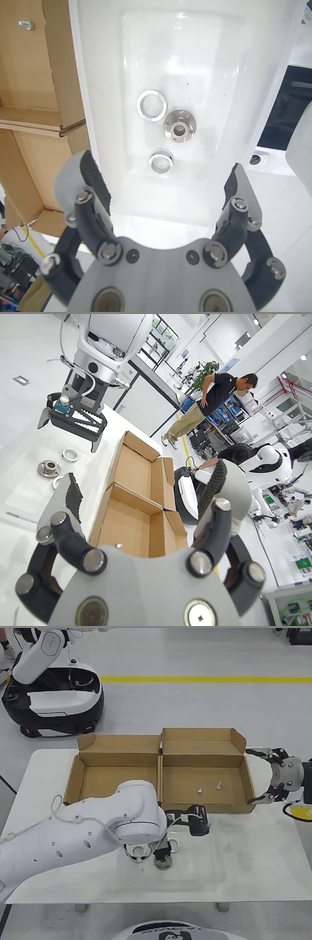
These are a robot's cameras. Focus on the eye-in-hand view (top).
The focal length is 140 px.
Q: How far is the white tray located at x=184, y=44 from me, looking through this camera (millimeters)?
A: 189 millimeters
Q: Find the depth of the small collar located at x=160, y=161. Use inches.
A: 11.3 inches
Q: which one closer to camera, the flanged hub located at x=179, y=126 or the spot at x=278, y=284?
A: the spot at x=278, y=284
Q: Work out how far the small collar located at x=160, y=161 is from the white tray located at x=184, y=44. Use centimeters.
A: 19.5 centimeters
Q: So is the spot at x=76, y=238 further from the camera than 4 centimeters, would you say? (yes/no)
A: yes
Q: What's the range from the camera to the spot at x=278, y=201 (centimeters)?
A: 101.6 centimeters
